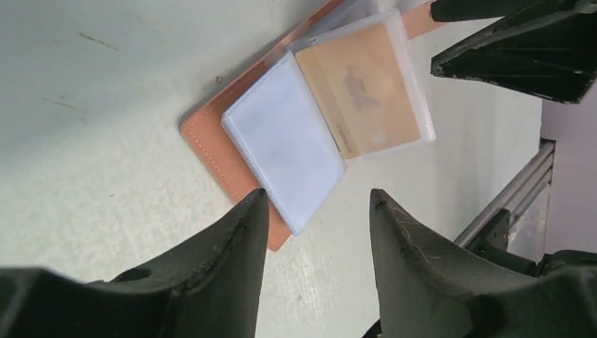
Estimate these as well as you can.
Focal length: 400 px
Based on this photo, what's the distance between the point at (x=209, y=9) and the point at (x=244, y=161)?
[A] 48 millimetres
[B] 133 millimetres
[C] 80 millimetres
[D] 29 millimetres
C
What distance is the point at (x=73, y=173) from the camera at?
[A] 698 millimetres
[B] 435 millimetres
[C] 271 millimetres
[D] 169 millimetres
D
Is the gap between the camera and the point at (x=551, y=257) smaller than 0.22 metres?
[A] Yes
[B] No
B
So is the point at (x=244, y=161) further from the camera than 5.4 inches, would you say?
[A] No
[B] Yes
B
